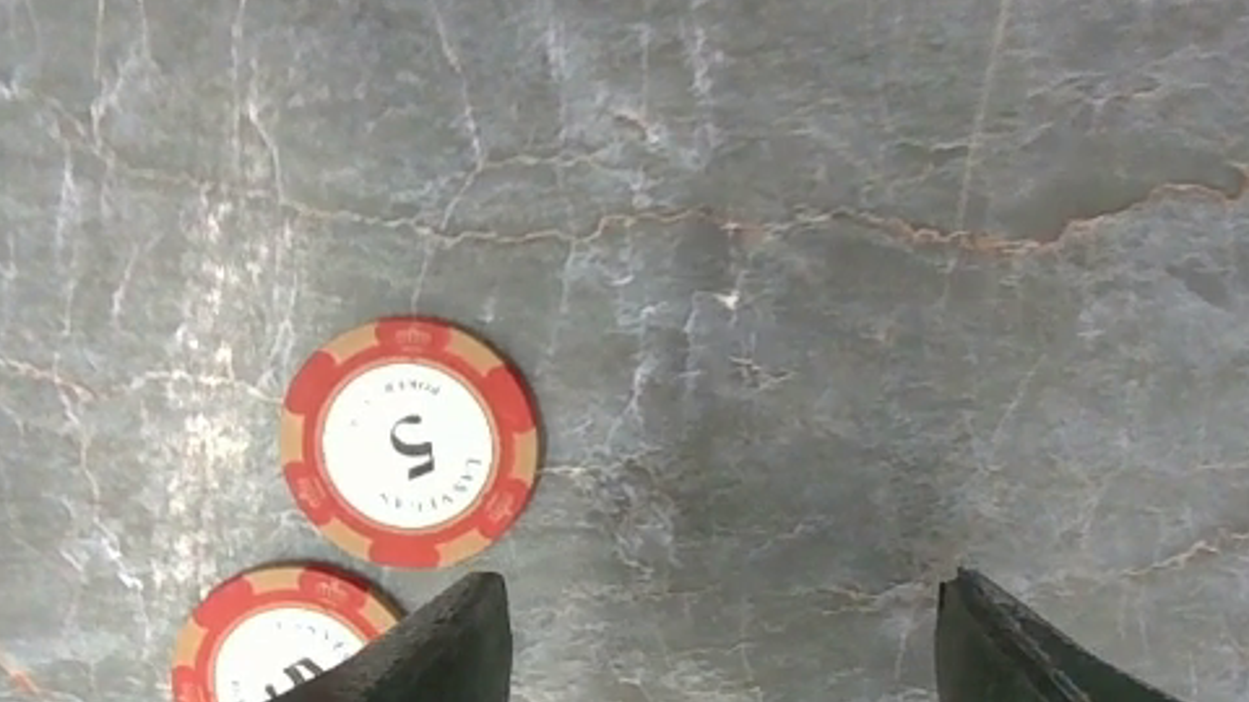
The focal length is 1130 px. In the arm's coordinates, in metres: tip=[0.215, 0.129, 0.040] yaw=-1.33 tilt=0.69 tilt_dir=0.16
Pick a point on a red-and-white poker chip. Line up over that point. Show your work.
Red-and-white poker chip: pixel (282, 620)
Where the gripper would land: (709, 525)
Error right in the image ≈ -0.069 m
Error up in the image ≈ -0.014 m
Image right, in the arm's axes = (cos(yaw), sin(yaw)) = (cos(-1.33), sin(-1.33)) = (0.238, -0.971)
Image up, in the arm's axes = (-sin(yaw), cos(yaw)) = (0.971, 0.238)
Move = error right × image right + error up × image up = -0.069 × (0.238, -0.971) + (-0.014) × (0.971, 0.238) = (-0.030, 0.064) m
Goal = tip + move = (0.215, 0.129) + (-0.030, 0.064) = (0.185, 0.193) m
Distance to move = √((-0.030)² + 0.064²) = 0.071 m
Lined up already (within 0.02 m)? 0.071 ≥ 0.02, so no
